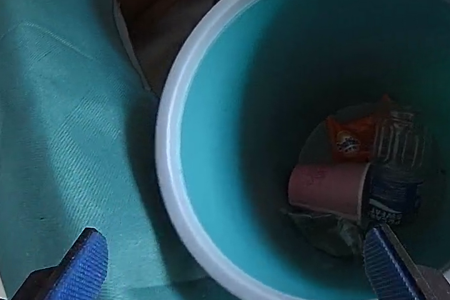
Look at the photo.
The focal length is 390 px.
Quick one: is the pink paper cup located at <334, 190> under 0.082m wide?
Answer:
Yes.
